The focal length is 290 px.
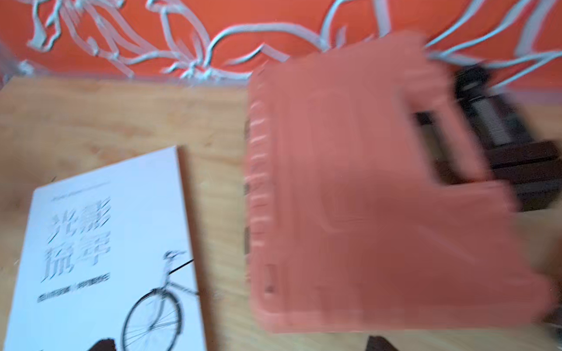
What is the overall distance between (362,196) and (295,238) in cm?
6.6

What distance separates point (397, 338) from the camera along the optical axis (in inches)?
9.42

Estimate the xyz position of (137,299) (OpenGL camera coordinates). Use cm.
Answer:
(-14.5, -11.6, -27.4)

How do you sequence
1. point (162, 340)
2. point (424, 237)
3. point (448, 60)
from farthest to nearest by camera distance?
point (448, 60) > point (162, 340) > point (424, 237)

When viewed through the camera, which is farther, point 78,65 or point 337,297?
point 78,65

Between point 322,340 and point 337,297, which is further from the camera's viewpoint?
point 322,340

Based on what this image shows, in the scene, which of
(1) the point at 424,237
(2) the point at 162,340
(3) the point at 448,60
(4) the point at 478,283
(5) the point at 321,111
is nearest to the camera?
(4) the point at 478,283

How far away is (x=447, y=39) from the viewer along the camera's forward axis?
1.182 ft

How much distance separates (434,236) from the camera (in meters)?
0.228

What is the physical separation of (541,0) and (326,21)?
0.652ft

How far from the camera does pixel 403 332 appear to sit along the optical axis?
0.789ft

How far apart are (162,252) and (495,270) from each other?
281 mm

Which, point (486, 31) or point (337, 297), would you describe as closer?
point (337, 297)

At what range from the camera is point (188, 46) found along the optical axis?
456mm

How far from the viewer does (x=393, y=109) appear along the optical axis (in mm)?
306

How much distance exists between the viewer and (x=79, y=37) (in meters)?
0.503

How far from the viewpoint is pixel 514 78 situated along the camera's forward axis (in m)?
0.370

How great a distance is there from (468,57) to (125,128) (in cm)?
47.1

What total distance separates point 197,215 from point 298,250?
0.157m

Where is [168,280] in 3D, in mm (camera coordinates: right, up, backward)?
(-115, -100, -282)

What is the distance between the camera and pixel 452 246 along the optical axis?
0.221 metres

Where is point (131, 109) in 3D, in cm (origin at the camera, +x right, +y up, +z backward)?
(-25.8, 10.5, -48.0)

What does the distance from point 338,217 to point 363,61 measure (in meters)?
0.183
